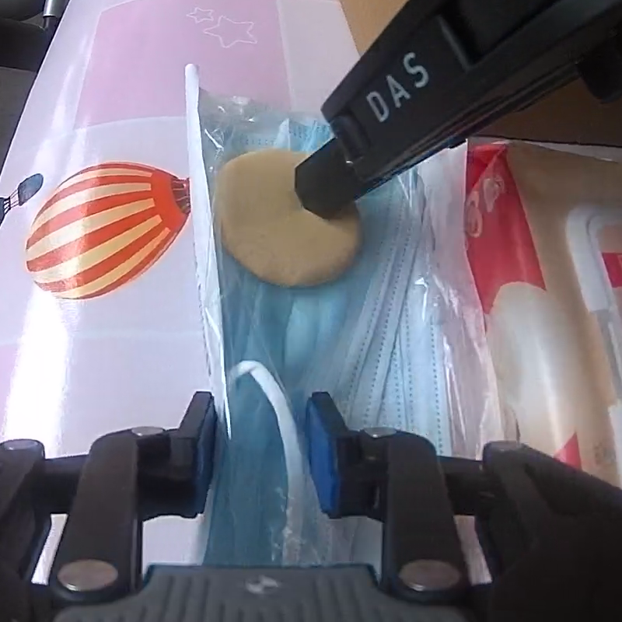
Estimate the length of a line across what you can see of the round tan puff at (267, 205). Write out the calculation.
Physical size ≈ 5.2 cm
Edge pixels: (225, 161), (337, 278)
Apparent size = √((337 - 225)² + (278 - 161)²) = 162 px
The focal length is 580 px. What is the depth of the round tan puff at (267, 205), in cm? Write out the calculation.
Depth = focal length × physical size / apparent size = 580 × 5.2 / 162 = 18.6 cm
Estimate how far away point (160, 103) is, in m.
0.25
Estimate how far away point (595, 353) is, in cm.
15.5
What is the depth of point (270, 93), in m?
0.26
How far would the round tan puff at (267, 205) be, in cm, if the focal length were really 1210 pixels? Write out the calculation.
Depth = focal length × physical size / apparent size = 1210 × 5.2 / 162 = 38.8 cm
